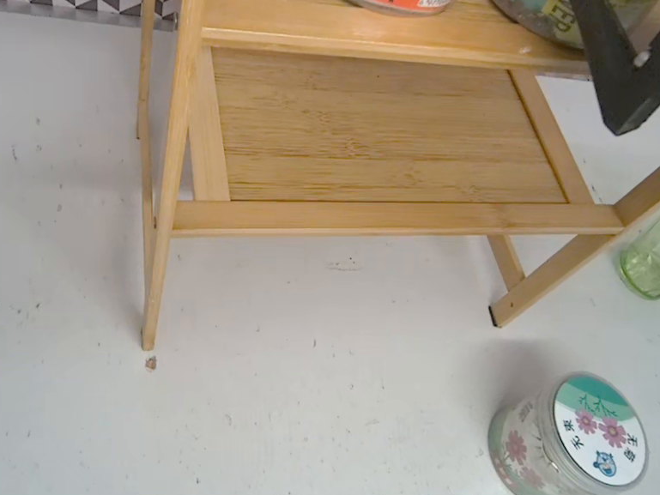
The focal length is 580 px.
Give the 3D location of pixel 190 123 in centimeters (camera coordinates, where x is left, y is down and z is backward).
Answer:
(9.0, -7.5, -36.1)

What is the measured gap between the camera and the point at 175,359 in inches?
18.14

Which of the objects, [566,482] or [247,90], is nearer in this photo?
[247,90]

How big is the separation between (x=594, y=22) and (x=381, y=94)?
7.96 inches

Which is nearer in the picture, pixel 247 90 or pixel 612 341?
pixel 247 90

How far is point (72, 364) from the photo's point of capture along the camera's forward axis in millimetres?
430

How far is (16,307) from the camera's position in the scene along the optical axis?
43.3 centimetres

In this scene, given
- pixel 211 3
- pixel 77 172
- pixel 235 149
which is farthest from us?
pixel 77 172

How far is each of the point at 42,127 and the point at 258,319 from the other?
267 millimetres

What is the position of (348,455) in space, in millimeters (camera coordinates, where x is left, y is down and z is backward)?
(-10, 152, -479)

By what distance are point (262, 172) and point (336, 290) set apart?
0.669ft

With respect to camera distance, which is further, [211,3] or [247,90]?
[247,90]

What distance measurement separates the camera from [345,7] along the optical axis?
0.250 metres

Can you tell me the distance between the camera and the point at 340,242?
1.861 feet

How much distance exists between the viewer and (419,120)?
431mm

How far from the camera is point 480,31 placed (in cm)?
27.2

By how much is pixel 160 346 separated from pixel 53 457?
0.354 feet

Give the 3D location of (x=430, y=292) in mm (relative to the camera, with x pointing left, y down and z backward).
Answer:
(-91, 38, -578)

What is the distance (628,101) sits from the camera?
232 mm

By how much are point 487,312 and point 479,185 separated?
205 millimetres

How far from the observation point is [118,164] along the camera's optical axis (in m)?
0.520

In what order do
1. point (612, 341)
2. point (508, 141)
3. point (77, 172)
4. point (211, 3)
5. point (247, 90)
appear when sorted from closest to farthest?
point (211, 3) → point (247, 90) → point (508, 141) → point (77, 172) → point (612, 341)

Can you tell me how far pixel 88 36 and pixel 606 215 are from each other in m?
0.506
